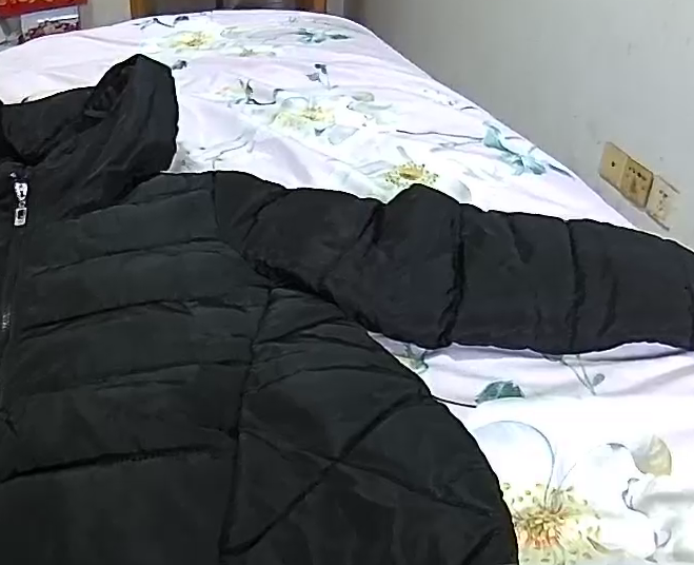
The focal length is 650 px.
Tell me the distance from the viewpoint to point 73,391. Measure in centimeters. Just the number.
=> 35.3
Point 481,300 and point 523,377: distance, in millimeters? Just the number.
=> 65
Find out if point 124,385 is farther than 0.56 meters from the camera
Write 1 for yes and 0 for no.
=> 0
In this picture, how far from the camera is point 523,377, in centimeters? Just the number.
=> 42.8
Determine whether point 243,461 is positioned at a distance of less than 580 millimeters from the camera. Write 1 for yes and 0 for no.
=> 1
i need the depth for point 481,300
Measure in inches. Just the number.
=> 18.2
